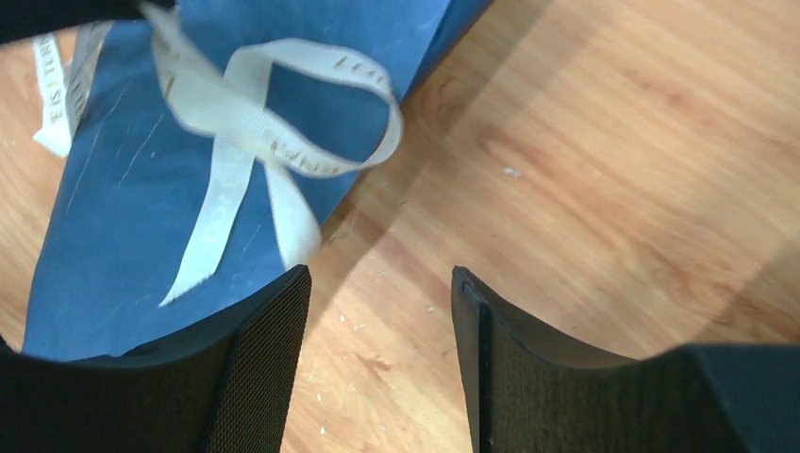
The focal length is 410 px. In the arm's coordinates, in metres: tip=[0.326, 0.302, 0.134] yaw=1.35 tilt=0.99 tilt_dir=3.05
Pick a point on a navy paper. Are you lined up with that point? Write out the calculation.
Navy paper: pixel (134, 181)
Going straight down, the gripper lands at: (422, 273)
Offset right in the picture ≈ -0.175 m
Offset up in the picture ≈ 0.057 m
Picture right, in the arm's axes = (cos(yaw), sin(yaw)) = (cos(1.35), sin(1.35)) = (0.219, 0.976)
Picture up, in the arm's axes = (-sin(yaw), cos(yaw)) = (-0.976, 0.219)
Move = offset right · picture right + offset up · picture up = -0.175 · (0.219, 0.976) + 0.057 · (-0.976, 0.219) = (-0.094, -0.158) m
New position = tip + move = (0.326, 0.302) + (-0.094, -0.158) = (0.232, 0.144) m
Length of the move = √((-0.094)² + (-0.158)²) = 0.184 m
Lined up (within 0.02 m)? 0.184 ≥ 0.02, so no
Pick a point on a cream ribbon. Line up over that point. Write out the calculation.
Cream ribbon: pixel (215, 101)
Going straight down, the gripper lands at: (422, 273)
Offset right in the picture ≈ -0.079 m
Offset up in the picture ≈ 0.078 m
Picture right, in the arm's axes = (cos(yaw), sin(yaw)) = (cos(1.35), sin(1.35)) = (0.219, 0.976)
Picture up, in the arm's axes = (-sin(yaw), cos(yaw)) = (-0.976, 0.219)
Move = offset right · picture right + offset up · picture up = -0.079 · (0.219, 0.976) + 0.078 · (-0.976, 0.219) = (-0.093, -0.060) m
New position = tip + move = (0.326, 0.302) + (-0.093, -0.060) = (0.233, 0.242) m
Length of the move = √((-0.093)² + (-0.060)²) = 0.111 m
Lined up already (within 0.02 m)? 0.111 ≥ 0.02, so no
